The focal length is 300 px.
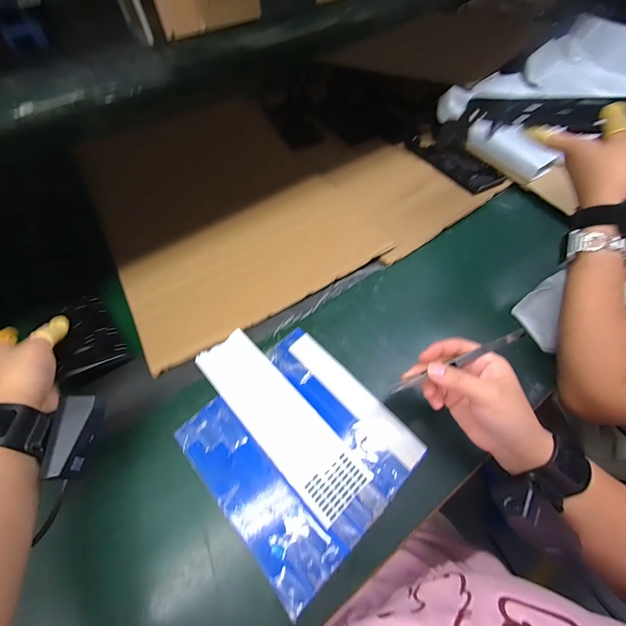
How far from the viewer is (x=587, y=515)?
10.59 inches

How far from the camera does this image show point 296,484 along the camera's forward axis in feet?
1.004

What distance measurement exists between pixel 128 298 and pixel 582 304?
22.40 inches

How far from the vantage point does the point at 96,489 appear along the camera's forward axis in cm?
30.5

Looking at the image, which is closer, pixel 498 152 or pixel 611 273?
pixel 611 273

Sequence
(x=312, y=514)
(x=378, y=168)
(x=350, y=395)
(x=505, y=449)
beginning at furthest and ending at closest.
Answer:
(x=378, y=168)
(x=350, y=395)
(x=312, y=514)
(x=505, y=449)

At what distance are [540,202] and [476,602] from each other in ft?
1.913

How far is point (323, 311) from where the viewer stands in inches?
16.62

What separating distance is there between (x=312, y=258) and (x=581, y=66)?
804 millimetres

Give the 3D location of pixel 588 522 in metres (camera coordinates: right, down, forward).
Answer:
(0.244, 0.185, 0.269)

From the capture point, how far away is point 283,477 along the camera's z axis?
0.310 m

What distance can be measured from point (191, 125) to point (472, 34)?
3.644ft

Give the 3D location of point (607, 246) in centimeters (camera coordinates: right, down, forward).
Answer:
(30.5, -6.9, 31.4)

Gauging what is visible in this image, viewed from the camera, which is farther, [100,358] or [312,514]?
[100,358]

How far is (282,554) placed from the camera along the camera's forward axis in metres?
0.279

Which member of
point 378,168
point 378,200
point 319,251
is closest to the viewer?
point 319,251

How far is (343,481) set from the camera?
0.305 metres

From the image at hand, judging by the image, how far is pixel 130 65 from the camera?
3.027 feet

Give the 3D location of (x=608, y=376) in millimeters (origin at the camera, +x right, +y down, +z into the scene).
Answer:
(306, 66, 315)

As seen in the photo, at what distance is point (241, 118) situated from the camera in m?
0.564

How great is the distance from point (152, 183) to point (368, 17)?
1128 mm

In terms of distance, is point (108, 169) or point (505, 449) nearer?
point (505, 449)

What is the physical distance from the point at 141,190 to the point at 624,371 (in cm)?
69.5
